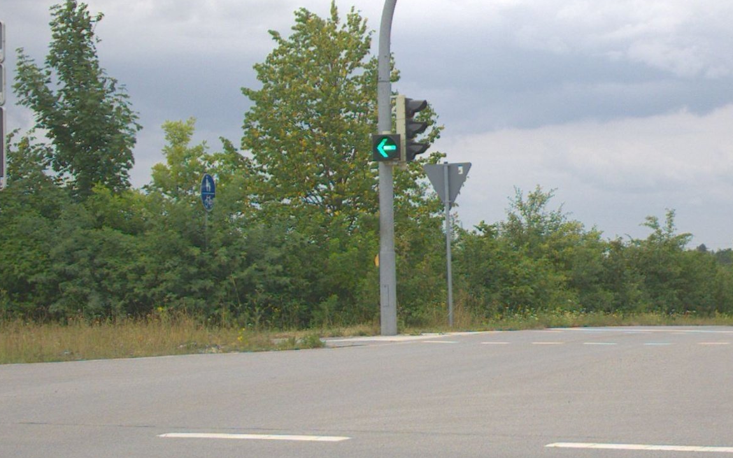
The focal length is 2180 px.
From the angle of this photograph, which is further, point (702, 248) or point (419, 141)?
point (702, 248)

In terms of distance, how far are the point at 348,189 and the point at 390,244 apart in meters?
2.09

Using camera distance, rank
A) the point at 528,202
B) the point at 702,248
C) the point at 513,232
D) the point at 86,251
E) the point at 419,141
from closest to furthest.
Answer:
the point at 419,141, the point at 86,251, the point at 513,232, the point at 528,202, the point at 702,248

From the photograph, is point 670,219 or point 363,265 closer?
point 363,265

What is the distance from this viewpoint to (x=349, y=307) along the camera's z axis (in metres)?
34.4

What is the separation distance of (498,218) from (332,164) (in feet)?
16.2

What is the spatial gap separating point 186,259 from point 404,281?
15.1 feet

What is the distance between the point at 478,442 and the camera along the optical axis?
14.4 meters

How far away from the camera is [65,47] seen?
36420 mm

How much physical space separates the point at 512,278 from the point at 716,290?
44.6 ft

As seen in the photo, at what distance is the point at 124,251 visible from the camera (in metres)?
34.3

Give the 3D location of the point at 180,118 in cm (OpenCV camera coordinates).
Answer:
(-296, -175, 3495)

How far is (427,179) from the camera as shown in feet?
121

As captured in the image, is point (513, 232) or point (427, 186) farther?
point (513, 232)

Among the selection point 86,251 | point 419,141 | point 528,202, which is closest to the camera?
point 419,141

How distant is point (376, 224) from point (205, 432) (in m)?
19.5

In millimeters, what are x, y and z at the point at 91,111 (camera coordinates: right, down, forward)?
(-4521, -1917, 36082)

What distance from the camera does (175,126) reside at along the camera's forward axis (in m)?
35.0

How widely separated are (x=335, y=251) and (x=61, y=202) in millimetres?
4466

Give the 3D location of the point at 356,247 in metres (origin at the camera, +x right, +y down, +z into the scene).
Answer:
(-0.16, 0.29, 34.57)

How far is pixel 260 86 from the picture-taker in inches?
1466

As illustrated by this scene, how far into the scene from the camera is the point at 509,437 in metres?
14.6

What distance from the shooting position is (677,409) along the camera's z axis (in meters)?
16.5
